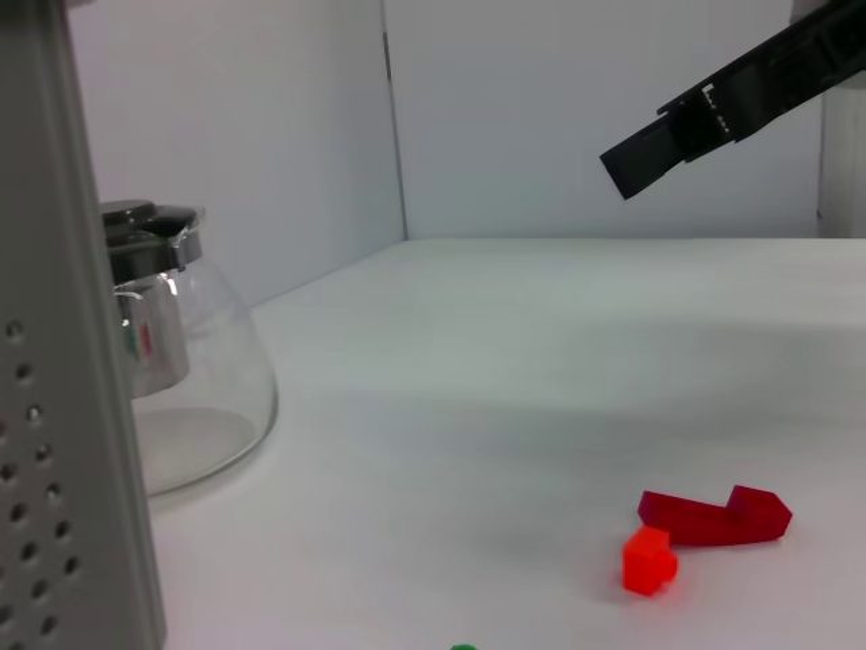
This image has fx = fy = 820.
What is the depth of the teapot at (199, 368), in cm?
37.2
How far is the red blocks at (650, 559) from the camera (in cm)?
25.3
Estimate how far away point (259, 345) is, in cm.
39.9
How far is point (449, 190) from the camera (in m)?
0.835
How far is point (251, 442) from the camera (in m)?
0.387
